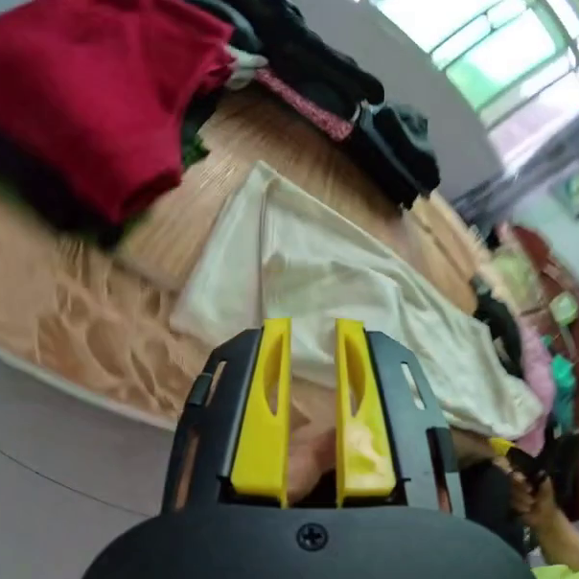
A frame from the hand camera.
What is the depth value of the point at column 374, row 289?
approximately 352 millimeters
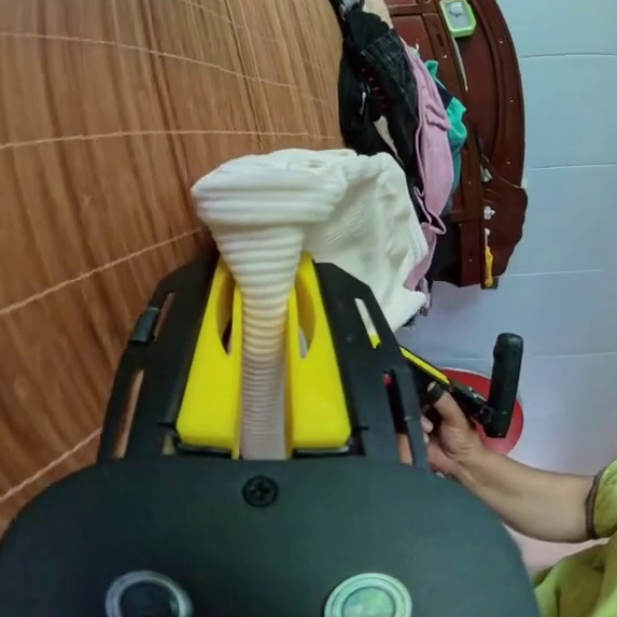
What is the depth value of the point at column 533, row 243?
approximately 1433 millimeters
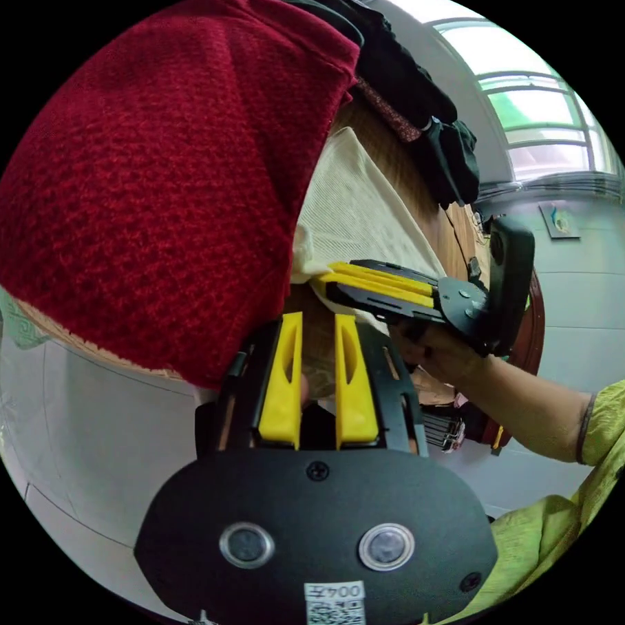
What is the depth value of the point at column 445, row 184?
approximately 516 millimeters
